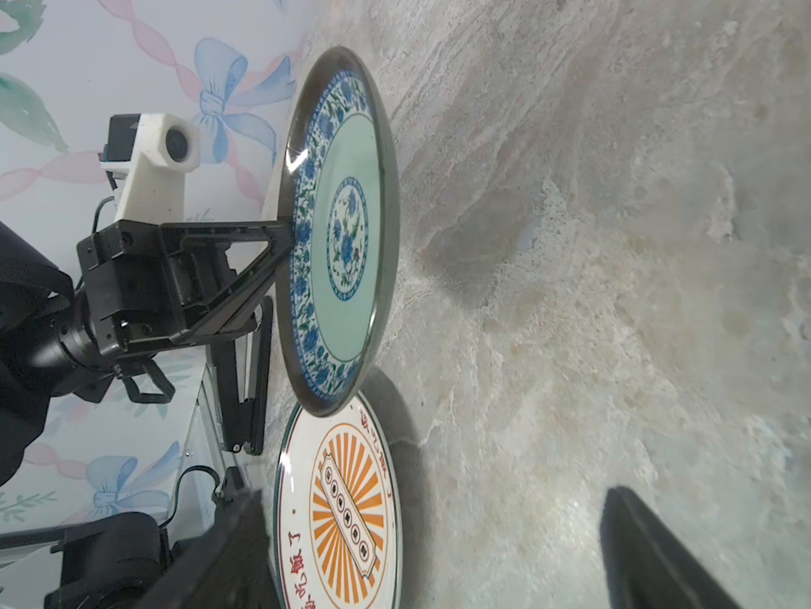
fingertip aim correction toward the teal plate at pixel (343, 229) (inches): left by 1.7, then up by 0.2
gripper approach distance the teal plate at pixel (343, 229) (inches): 5.2
